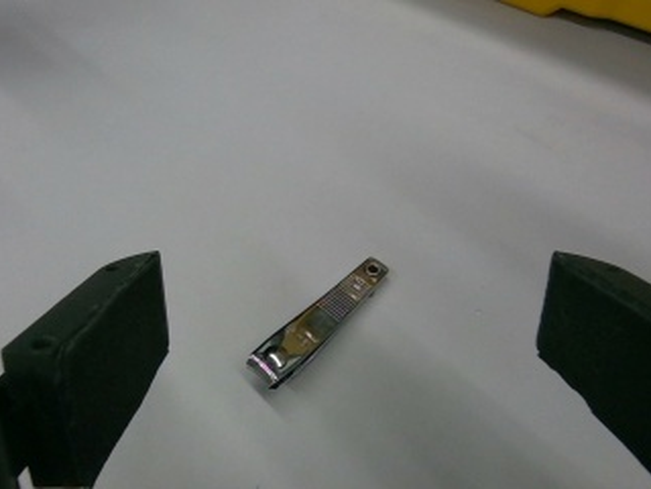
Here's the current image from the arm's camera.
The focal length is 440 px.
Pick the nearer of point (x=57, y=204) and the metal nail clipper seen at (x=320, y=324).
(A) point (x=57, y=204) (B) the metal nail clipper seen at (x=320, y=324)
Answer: B
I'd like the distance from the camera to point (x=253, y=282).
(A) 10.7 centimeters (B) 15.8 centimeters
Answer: B
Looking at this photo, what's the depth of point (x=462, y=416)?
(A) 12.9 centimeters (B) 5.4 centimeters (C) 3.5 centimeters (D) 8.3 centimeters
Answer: A
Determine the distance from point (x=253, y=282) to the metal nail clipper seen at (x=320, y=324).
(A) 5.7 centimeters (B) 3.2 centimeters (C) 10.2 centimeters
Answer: B
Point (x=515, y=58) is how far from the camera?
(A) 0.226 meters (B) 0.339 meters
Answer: A
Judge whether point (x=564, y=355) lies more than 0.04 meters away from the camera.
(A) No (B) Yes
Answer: B
